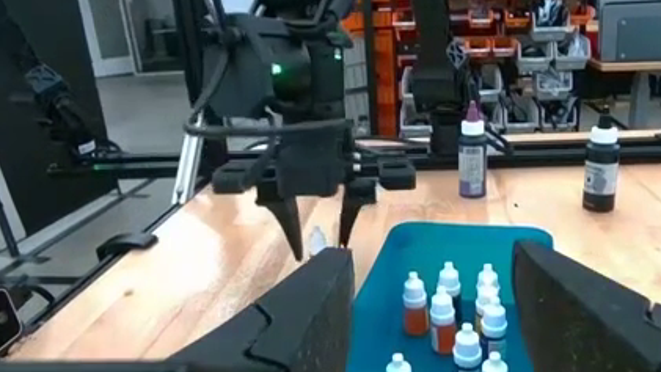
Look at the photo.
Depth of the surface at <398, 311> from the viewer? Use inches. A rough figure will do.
16 in
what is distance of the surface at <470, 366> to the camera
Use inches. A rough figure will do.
13 in
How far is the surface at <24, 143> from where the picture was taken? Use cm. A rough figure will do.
328 cm
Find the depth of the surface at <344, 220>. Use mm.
488 mm
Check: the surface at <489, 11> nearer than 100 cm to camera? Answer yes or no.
no
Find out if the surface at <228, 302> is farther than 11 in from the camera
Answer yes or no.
yes
